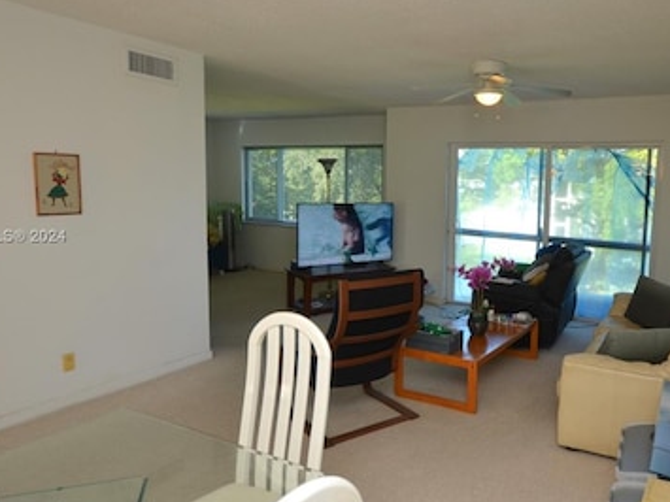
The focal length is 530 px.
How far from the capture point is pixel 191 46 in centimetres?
390

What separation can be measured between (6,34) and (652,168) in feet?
17.1

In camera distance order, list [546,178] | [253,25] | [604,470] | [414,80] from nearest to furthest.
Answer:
1. [604,470]
2. [253,25]
3. [414,80]
4. [546,178]

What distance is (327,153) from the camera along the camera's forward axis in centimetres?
782

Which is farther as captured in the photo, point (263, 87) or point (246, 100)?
point (246, 100)

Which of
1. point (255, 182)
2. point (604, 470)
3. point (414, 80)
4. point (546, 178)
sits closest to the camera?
point (604, 470)

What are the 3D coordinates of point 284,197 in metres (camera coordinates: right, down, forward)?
(-0.71, -0.83, 8.35)

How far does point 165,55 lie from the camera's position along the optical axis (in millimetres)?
3941

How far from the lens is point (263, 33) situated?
3.38 metres

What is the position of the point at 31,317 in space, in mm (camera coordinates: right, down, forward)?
(-1732, 385, 3496)

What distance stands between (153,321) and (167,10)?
7.00 feet

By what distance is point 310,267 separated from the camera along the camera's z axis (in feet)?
19.7

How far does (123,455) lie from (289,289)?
3.88m

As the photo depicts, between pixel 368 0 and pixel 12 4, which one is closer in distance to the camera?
pixel 368 0

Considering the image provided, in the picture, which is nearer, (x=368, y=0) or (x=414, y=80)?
(x=368, y=0)

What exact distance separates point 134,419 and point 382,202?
4.65 meters

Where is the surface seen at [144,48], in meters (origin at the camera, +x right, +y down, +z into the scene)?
(-1.24, -1.37, 3.83)

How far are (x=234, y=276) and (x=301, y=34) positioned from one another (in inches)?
210

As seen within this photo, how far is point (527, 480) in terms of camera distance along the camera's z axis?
2.57m

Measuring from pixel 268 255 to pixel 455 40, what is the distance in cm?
579

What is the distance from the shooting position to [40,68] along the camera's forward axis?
3401 mm

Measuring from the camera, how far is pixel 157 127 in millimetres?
3986

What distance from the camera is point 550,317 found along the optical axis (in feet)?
14.4
